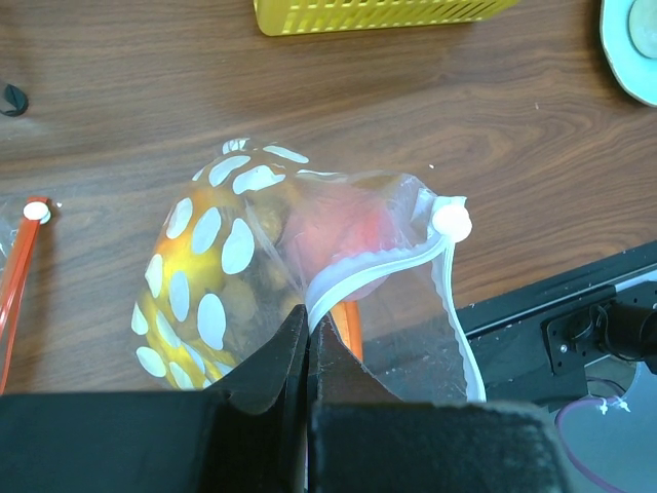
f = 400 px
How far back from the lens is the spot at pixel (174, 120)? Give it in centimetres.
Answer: Approx. 35.1 cm
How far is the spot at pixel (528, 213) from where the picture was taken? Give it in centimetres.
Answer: Approx. 47.5 cm
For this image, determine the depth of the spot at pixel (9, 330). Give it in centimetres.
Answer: Approx. 28.8 cm
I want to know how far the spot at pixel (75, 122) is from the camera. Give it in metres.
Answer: Approx. 0.328 m
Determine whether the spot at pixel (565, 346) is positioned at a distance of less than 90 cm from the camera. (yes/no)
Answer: Yes
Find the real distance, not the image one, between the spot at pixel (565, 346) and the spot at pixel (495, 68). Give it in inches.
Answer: Approx. 13.4 in
